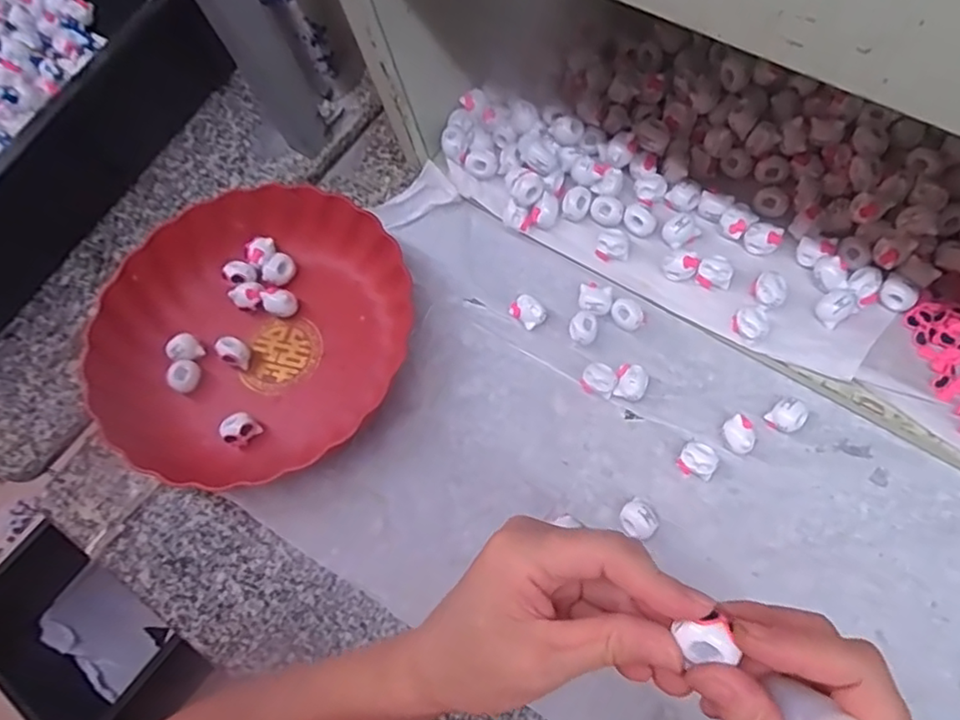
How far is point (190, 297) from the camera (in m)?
0.44
